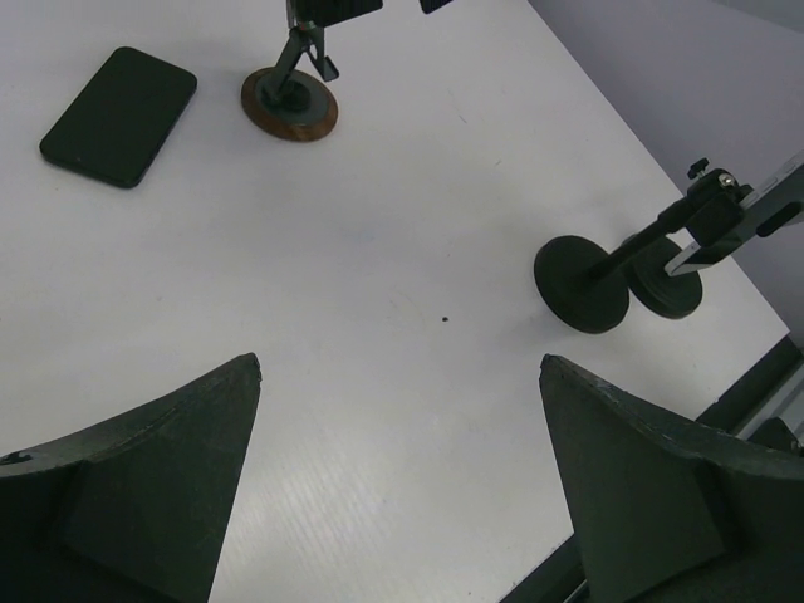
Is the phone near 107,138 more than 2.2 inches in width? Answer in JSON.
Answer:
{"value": true}
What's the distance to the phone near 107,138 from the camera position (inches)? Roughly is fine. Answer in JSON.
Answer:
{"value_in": 15}
